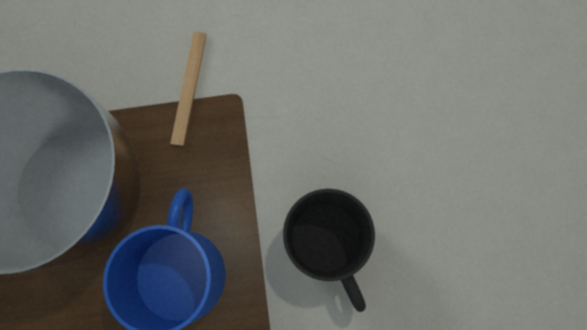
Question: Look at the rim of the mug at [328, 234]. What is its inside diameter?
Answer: about 7 cm

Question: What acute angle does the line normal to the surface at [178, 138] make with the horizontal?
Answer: about 89 degrees

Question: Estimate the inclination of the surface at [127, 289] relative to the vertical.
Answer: about 0 degrees

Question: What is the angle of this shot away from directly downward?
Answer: about 11 degrees

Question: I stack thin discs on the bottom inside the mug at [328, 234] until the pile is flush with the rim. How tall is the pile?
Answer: about 6 cm

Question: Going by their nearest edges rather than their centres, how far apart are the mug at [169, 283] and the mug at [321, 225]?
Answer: about 6 cm

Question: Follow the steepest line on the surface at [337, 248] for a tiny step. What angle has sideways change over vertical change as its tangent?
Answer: about 90 degrees

